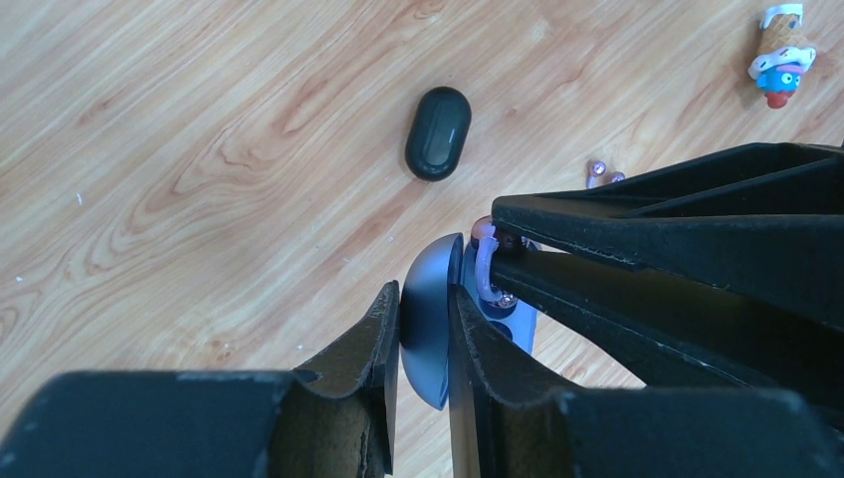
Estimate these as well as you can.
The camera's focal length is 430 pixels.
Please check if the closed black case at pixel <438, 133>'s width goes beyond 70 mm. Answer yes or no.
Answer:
no
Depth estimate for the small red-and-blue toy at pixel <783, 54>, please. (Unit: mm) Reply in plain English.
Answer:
The camera's distance to the small red-and-blue toy at pixel <783, 54> comes out to 332 mm.
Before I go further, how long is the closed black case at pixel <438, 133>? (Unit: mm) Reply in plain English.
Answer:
The span of the closed black case at pixel <438, 133> along its longest direction is 66 mm.
